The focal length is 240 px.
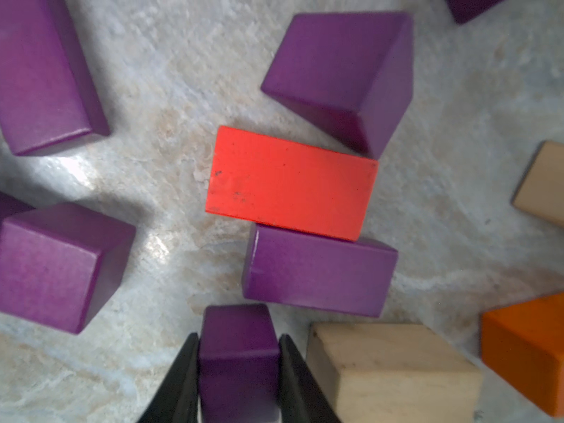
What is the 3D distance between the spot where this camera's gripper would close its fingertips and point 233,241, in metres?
0.039

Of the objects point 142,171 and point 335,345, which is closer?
point 142,171

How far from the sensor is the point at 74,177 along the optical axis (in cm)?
7.9

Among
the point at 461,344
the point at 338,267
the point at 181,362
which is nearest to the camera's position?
the point at 181,362

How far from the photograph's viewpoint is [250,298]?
0.092 meters

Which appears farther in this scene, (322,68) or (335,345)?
(335,345)

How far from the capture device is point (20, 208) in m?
0.072

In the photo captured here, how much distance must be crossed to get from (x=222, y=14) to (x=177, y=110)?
3.5 cm

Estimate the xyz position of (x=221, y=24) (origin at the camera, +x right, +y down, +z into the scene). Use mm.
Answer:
(-22, -63, 83)

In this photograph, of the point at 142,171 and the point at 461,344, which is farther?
the point at 461,344

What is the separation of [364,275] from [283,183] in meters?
0.048

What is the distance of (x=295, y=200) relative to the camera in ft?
0.286

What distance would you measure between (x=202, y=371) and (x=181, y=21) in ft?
0.374

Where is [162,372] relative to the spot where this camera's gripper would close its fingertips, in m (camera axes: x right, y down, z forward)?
(-0.041, 0.020, 0.010)

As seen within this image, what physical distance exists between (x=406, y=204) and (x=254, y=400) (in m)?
0.097

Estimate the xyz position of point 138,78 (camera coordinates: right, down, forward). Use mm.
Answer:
(-52, -45, 79)

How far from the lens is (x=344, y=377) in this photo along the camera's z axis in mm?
93

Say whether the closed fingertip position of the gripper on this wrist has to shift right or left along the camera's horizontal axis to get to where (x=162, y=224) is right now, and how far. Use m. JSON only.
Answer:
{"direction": "left", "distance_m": 0.034}

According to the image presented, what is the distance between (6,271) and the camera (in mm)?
58

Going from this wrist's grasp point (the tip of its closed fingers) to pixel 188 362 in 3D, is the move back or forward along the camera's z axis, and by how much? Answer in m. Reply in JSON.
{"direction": "back", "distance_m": 0.021}

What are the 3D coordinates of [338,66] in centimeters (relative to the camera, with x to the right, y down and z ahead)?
(1.7, -4.3, 7.9)

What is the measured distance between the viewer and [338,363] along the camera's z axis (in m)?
0.097

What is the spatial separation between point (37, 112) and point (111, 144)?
0.022 metres

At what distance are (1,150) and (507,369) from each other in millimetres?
234

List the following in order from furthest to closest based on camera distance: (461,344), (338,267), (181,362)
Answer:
(461,344)
(338,267)
(181,362)

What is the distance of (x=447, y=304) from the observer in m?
0.132

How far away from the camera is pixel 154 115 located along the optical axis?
0.272 ft
